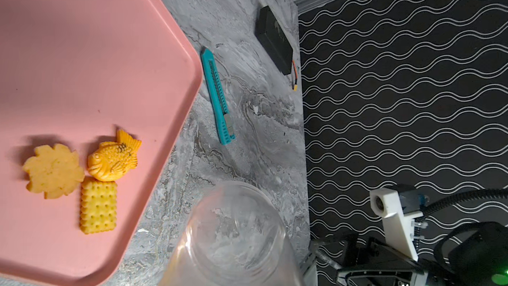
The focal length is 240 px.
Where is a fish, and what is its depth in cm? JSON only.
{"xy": [114, 158], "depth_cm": 23.9}
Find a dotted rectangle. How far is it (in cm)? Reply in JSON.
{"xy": [98, 207], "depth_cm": 23.1}
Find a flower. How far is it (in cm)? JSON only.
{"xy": [54, 172], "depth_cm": 20.2}
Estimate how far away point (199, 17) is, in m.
0.370
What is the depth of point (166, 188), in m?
0.312
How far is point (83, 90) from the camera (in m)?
0.231
